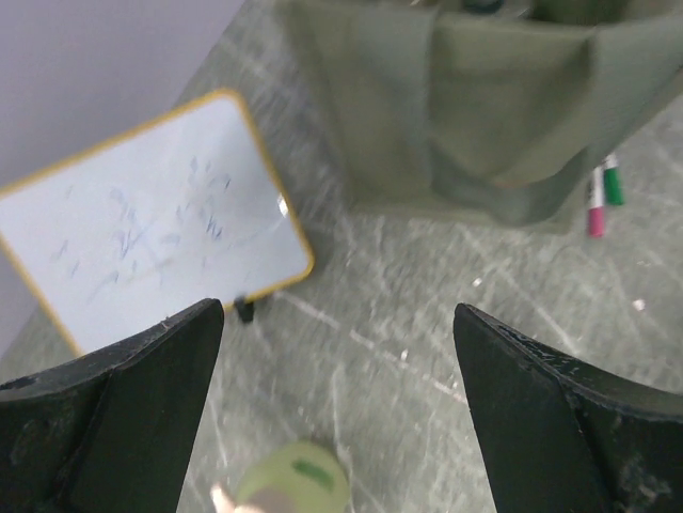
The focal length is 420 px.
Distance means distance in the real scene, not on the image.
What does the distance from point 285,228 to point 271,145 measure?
0.15m

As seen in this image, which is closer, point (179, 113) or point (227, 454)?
point (179, 113)

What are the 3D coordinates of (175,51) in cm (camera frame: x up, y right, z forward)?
(28.1, -22.3, 56.1)

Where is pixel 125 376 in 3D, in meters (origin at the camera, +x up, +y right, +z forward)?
(-0.024, -0.044, 0.084)

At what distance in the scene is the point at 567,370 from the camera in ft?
0.29

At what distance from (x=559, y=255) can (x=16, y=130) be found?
594 mm

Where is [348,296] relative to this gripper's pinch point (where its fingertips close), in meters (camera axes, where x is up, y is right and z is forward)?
(-0.024, 0.008, 0.330)

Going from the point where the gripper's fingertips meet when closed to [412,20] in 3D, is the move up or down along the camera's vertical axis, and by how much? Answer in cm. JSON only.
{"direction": "up", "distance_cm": 13.3}

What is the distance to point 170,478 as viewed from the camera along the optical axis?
0.351ft

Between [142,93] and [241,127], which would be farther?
[142,93]

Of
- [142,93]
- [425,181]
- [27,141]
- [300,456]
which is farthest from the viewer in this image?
[142,93]

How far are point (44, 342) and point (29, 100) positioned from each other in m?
0.30

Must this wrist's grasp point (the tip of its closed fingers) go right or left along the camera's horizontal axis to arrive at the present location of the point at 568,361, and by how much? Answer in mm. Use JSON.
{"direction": "right", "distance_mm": 50}

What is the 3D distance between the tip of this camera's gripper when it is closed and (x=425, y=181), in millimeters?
161

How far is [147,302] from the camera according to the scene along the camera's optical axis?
1.540 ft

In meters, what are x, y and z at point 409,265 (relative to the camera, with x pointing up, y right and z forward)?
(-0.007, 0.078, 0.474)

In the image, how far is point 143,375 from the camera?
0.299ft

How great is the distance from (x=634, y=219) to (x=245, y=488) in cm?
46.0

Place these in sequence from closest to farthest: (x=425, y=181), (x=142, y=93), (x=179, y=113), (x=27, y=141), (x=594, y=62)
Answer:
(x=594, y=62) < (x=425, y=181) < (x=179, y=113) < (x=27, y=141) < (x=142, y=93)

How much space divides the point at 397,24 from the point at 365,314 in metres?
0.32

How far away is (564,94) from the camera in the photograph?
0.22 metres

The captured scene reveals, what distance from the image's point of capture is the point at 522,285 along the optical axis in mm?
446

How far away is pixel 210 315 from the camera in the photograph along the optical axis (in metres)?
0.14

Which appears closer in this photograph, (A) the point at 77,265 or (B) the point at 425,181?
(B) the point at 425,181

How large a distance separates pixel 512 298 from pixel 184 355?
401 mm

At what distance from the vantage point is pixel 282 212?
44.9 cm

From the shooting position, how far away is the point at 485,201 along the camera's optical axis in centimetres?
32.3
